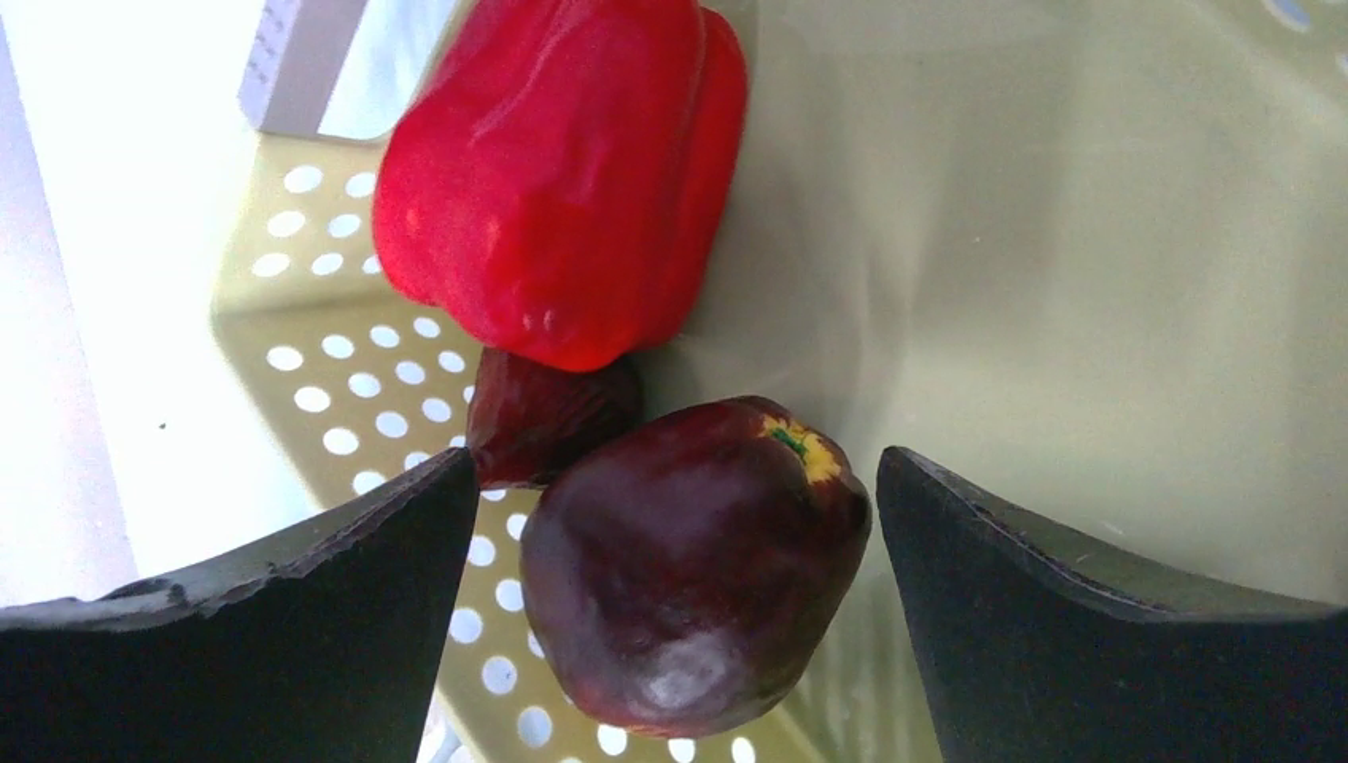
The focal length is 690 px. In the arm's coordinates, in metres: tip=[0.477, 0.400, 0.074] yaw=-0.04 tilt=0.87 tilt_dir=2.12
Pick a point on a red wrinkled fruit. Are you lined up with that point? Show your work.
Red wrinkled fruit: at (546, 412)
Where the gripper would land, going straight down: (677, 462)
Error right in the picture ≈ -0.042 m
Error up in the picture ≈ 0.005 m
Picture right, in the arm's axes = (cos(yaw), sin(yaw)) = (cos(-0.04), sin(-0.04)) = (0.999, -0.040)
Picture up, in the arm's axes = (-sin(yaw), cos(yaw)) = (0.040, 0.999)
Move = error right × picture right + error up × picture up = -0.042 × (0.999, -0.040) + 0.005 × (0.040, 0.999) = (-0.042, 0.007) m
Target = tip + move = (0.477, 0.400) + (-0.042, 0.007) = (0.435, 0.407) m
Distance to move = √((-0.042)² + 0.007²) = 0.043 m
Lined up (within 0.02 m)? 0.043 ≥ 0.02, so no
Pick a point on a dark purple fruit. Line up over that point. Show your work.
Dark purple fruit: at (700, 528)
Where the gripper would land, going straight down: (677, 462)
Error right in the picture ≈ 0.013 m
Error up in the picture ≈ -0.007 m
Picture right, in the arm's axes = (cos(yaw), sin(yaw)) = (cos(-0.04), sin(-0.04)) = (0.999, -0.040)
Picture up, in the arm's axes = (-sin(yaw), cos(yaw)) = (0.040, 0.999)
Move = error right × picture right + error up × picture up = 0.013 × (0.999, -0.040) + (-0.007) × (0.040, 0.999) = (0.013, -0.008) m
Target = tip + move = (0.477, 0.400) + (0.013, -0.008) = (0.490, 0.392) m
Distance to move = √(0.013² + (-0.008)²) = 0.015 m
Already lined up (within 0.02 m)? 0.015 < 0.02, so yes
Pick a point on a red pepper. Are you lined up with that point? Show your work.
Red pepper: at (558, 167)
Where the gripper would land, going straight down: (677, 462)
Error right in the picture ≈ -0.017 m
Error up in the picture ≈ 0.061 m
Picture right, in the arm's axes = (cos(yaw), sin(yaw)) = (cos(-0.04), sin(-0.04)) = (0.999, -0.040)
Picture up, in the arm's axes = (-sin(yaw), cos(yaw)) = (0.040, 0.999)
Move = error right × picture right + error up × picture up = -0.017 × (0.999, -0.040) + 0.061 × (0.040, 0.999) = (-0.015, 0.062) m
Target = tip + move = (0.477, 0.400) + (-0.015, 0.062) = (0.462, 0.462) m
Distance to move = √((-0.015)² + 0.062²) = 0.064 m
Lined up (within 0.02 m)? 0.064 ≥ 0.02, so no
